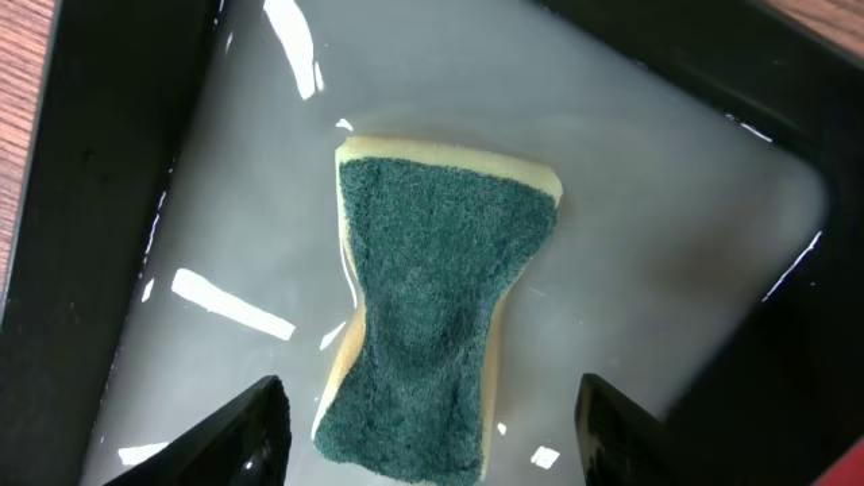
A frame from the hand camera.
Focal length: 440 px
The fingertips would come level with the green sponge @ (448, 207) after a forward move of 2.0cm.
